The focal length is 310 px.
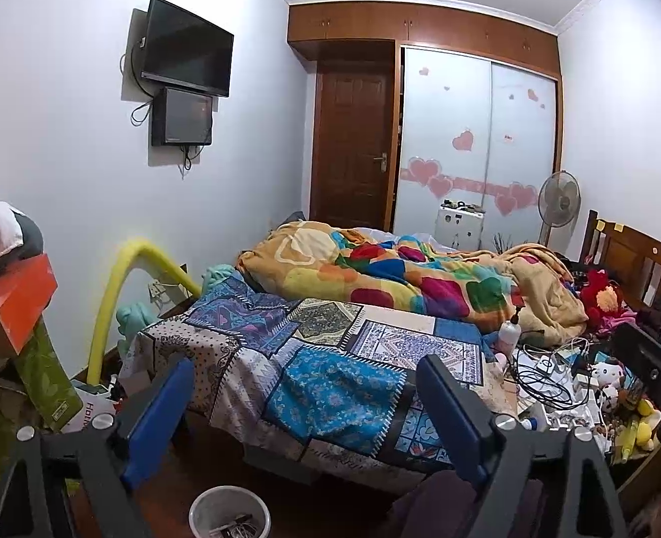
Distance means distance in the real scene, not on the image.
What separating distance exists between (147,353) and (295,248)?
2.236ft

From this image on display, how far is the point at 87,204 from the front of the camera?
3.022 feet

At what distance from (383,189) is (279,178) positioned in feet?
3.61

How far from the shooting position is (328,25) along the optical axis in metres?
2.18

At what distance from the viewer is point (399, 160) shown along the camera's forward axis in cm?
249.3

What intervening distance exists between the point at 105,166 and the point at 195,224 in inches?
29.39

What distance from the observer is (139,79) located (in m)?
0.98

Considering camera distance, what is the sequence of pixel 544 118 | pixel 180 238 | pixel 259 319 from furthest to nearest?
pixel 544 118 → pixel 180 238 → pixel 259 319

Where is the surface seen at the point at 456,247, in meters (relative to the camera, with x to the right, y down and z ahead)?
(0.973, -0.166, 2.227)

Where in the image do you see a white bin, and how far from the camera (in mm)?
[230,522], 590 mm

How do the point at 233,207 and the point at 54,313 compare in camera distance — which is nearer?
the point at 54,313

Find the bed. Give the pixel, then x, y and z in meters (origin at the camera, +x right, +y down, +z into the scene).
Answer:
[334, 353], at (0.011, 0.198, 0.702)

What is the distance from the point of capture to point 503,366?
774 millimetres

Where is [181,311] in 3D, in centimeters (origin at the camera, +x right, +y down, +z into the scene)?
(-85.3, 24.2, 160.7)

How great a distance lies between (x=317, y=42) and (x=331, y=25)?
216 millimetres

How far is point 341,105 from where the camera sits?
300.0cm

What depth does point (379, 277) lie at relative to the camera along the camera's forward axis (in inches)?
42.58

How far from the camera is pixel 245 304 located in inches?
34.51
